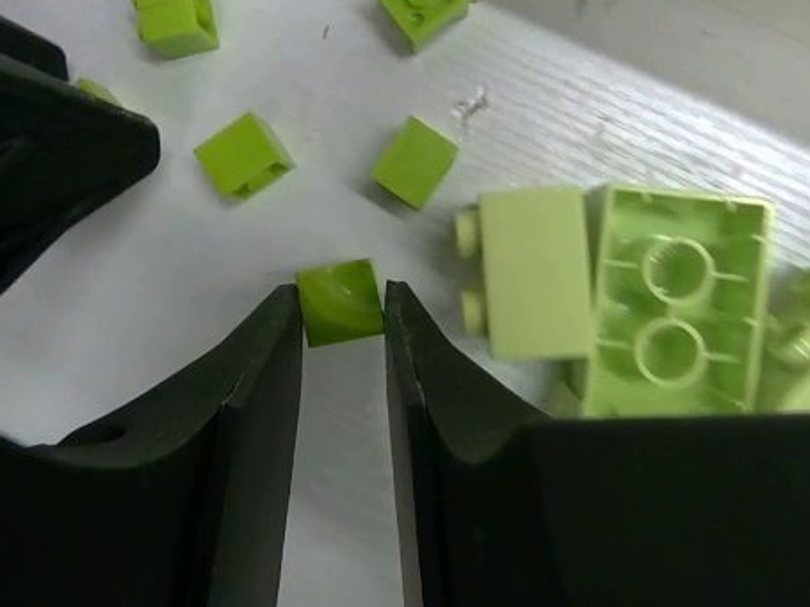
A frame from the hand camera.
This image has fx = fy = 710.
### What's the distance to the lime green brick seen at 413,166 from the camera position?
15cm

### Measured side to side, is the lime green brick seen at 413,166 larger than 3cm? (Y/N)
N

